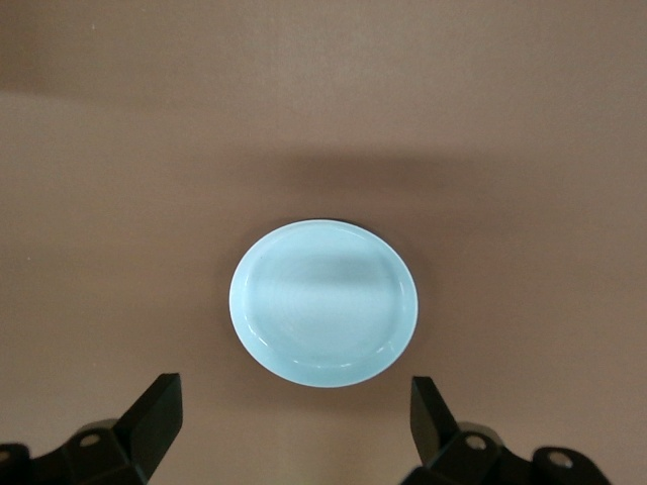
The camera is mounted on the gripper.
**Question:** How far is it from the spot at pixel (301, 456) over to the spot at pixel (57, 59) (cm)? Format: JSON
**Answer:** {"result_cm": 48.9}

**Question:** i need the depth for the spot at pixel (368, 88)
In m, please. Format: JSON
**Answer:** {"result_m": 0.333}

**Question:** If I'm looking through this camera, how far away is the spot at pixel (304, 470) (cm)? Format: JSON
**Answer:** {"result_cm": 47.9}

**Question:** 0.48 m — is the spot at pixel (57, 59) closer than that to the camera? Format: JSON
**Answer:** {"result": true}

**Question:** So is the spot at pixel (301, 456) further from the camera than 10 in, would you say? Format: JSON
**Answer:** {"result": true}

